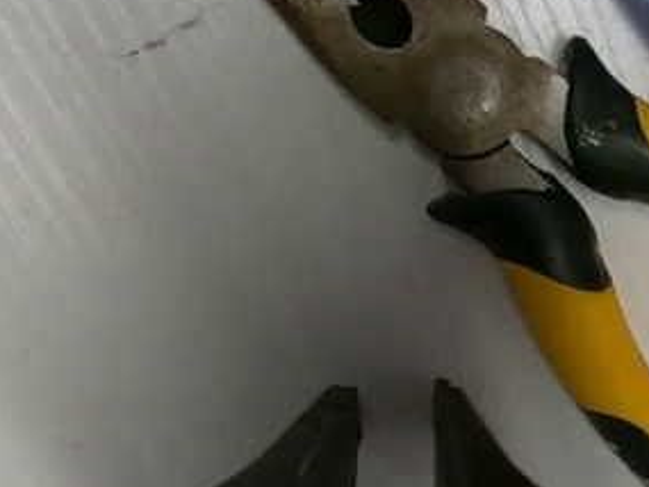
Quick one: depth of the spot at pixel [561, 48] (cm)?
~13.3 centimeters
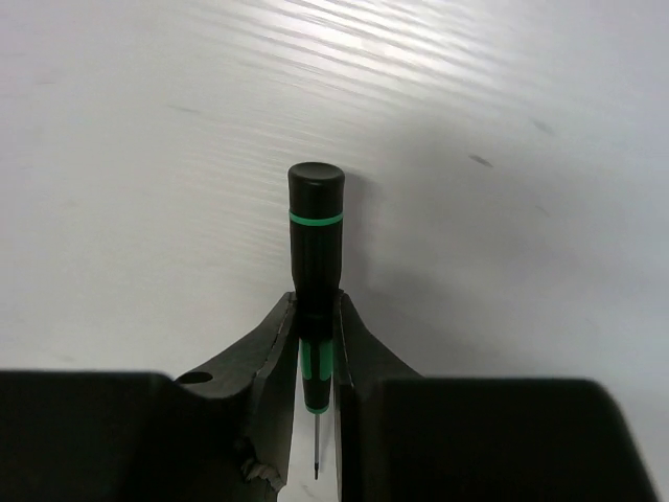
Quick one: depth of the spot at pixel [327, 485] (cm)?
~19.9 centimeters
